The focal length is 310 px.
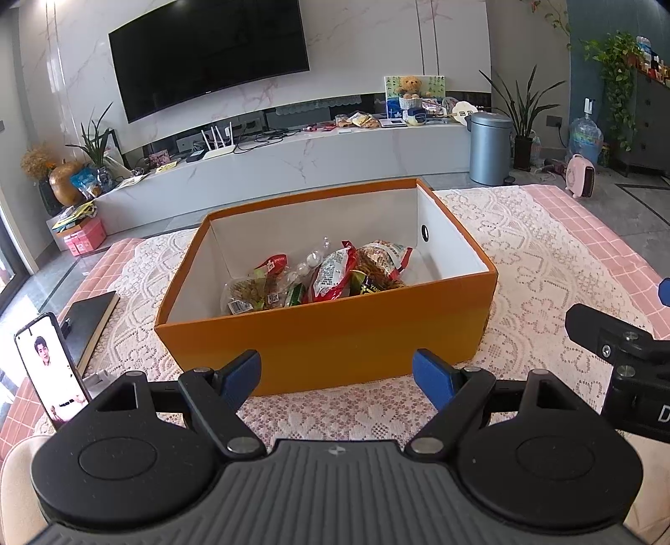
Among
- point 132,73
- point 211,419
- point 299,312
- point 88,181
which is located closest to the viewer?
point 211,419

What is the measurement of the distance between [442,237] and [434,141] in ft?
5.007

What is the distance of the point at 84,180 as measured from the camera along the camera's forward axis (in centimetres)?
154.6

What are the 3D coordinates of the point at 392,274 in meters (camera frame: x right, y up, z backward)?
(0.067, 0.007, -0.365)

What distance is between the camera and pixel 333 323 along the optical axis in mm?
243

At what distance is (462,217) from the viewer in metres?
0.527

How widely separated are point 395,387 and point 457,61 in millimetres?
2046

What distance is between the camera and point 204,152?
1.690 m

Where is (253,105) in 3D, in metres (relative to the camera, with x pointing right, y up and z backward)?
(-0.504, 1.063, -1.639)

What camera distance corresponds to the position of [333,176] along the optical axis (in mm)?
1723

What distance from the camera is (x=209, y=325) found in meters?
0.233

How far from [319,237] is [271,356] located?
0.213 m

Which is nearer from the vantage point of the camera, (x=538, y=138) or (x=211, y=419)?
(x=211, y=419)

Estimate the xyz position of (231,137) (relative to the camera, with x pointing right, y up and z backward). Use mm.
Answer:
(-631, 865, -1679)

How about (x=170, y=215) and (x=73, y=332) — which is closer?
(x=73, y=332)

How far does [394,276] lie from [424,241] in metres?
0.090

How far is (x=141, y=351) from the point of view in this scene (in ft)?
1.197

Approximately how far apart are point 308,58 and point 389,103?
0.562 meters

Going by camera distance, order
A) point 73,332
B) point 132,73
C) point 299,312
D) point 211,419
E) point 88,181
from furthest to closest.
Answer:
1. point 88,181
2. point 132,73
3. point 73,332
4. point 299,312
5. point 211,419

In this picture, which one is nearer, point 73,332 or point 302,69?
point 73,332

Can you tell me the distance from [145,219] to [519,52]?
2.785m

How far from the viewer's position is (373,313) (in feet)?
0.787

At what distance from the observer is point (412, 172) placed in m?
1.723
